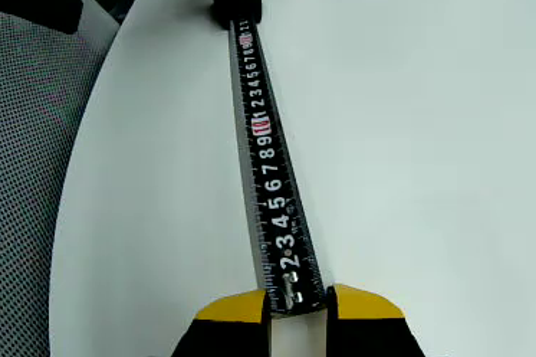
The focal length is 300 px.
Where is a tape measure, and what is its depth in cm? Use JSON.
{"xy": [293, 287], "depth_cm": 11.7}
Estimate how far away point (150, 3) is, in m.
0.334
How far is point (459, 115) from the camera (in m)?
0.188
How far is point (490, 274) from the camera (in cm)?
12.4
